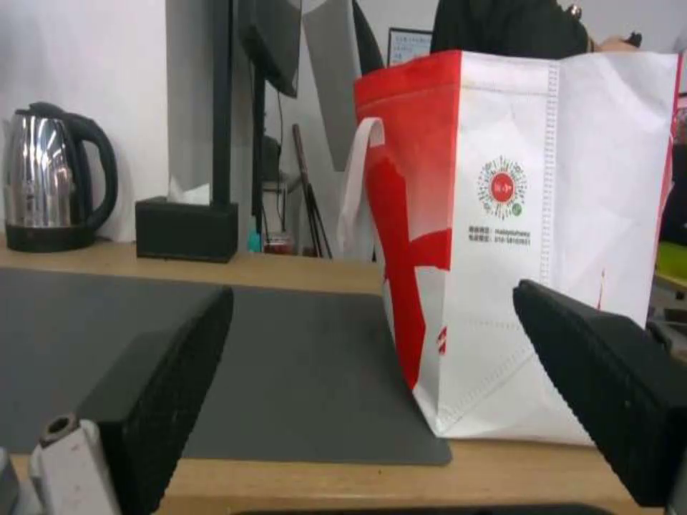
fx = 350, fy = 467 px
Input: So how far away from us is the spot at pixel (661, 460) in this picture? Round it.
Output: 0.07 m.
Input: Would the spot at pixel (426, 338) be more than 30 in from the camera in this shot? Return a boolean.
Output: False
